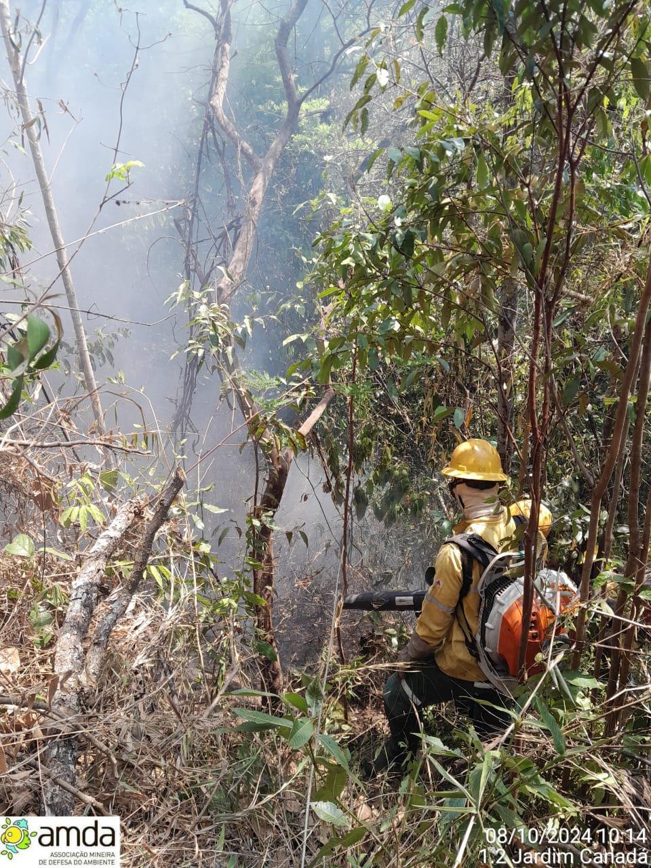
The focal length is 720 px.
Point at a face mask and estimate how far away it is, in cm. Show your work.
Position in the image: (476, 500)
Edges: (449, 490), (500, 508)
Size in the image = √((500 - 449)² + (508 - 490)²) = 54 px
Real size ≈ 22.3 cm
Distance = focal length · real size / size in the image = 720 · 22.3 / 54 = 297.3 cm
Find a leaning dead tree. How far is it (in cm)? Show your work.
Position in the image: (93, 637)
Edges: (46, 812), (179, 468)
Size in the image = √((179 - 46)² + (812 - 468)²) = 369 px
Real size ≈ 142.3 cm
Distance = focal length · real size / size in the image = 720 · 142.3 / 369 = 277.7 cm
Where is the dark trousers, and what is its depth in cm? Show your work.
Position in the image: (435, 694)
Edges: (384, 700), (507, 706)
Size in the image = √((507 - 384)² + (706 - 700)²) = 123 px
Real size ≈ 55.1 cm
Distance = focal length · real size / size in the image = 720 · 55.1 / 123 = 322.5 cm
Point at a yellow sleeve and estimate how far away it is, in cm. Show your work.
Position in the image: (441, 597)
Edges: (430, 644), (454, 545)
Size in the image = √((454 - 430)² + (644 - 545)²) = 102 px
Real size ≈ 41.5 cm
Distance = focal length · real size / size in the image = 720 · 41.5 / 102 = 292.9 cm
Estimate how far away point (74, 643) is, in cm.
270.7
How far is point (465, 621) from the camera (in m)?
2.941
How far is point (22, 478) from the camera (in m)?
3.278
